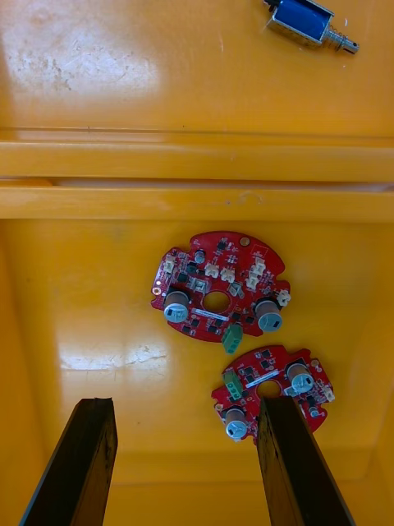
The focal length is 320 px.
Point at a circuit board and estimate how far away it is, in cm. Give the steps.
Pixel: (245, 271)
Edges: (153, 286), (289, 286)
Span in the image = 289 - 153 = 136 px
Actual span ≈ 9.5 cm
Depth = focal length * actual span / span in the image = 320 * 9.5 / 136 = 22.4 cm
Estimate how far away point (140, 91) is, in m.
0.19
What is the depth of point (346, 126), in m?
0.20
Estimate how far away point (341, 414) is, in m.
0.28
